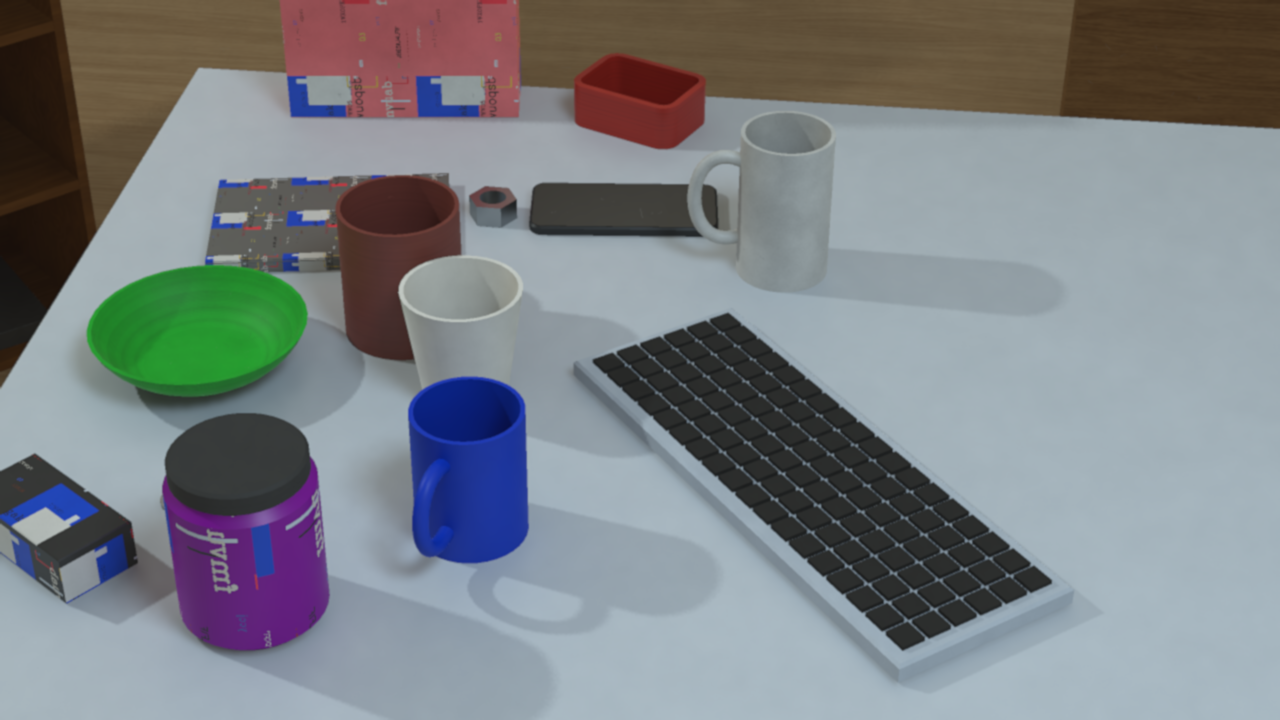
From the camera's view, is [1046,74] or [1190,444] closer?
[1190,444]

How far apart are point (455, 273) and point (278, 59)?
199.0cm

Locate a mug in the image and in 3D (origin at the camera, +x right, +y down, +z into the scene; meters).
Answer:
(390, 255), at (-0.166, -0.070, 1.424)

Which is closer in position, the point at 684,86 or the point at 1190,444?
the point at 1190,444

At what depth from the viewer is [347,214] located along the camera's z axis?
57.85 inches

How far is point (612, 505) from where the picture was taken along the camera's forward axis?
52.76 inches

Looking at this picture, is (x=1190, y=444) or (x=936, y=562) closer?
(x=936, y=562)

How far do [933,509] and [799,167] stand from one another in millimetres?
294

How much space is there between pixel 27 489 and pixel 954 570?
56.0cm

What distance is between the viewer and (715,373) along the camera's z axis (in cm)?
143.1

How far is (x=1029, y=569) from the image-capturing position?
126.5cm

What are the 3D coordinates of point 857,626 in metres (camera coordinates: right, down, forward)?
(0.125, 0.153, 1.228)

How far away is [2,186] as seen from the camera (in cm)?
255.1

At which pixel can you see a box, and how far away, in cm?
(61,530), 126.2 cm

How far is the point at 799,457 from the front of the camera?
4.461 feet

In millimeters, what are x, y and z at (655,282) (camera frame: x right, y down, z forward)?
(11, -56, 1557)

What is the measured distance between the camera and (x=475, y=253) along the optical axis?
1588mm

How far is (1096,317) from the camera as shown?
1.523 metres

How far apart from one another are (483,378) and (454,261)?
0.152 m
